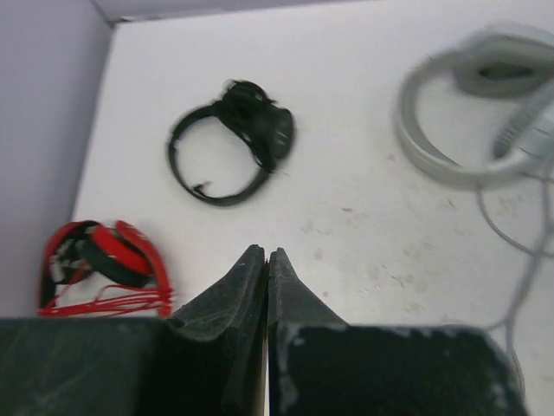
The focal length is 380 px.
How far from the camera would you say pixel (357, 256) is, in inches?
about 18.0 inches
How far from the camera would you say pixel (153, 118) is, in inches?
about 22.9 inches
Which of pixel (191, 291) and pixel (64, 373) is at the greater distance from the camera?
pixel (191, 291)
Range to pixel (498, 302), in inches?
about 16.3 inches
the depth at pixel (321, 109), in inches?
about 21.2 inches
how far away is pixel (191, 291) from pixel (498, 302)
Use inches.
about 14.3 inches
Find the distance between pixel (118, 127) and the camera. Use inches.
about 23.1 inches
